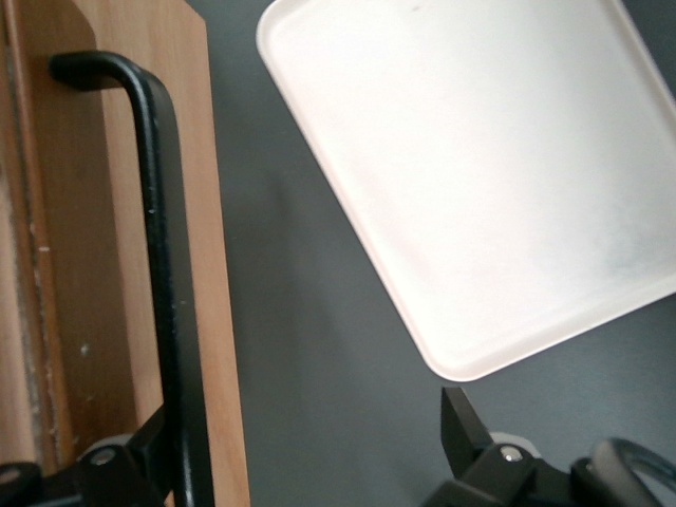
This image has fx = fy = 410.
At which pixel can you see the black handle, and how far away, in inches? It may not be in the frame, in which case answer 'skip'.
(169, 285), 5 inches
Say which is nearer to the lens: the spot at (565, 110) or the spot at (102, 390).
spot at (102, 390)
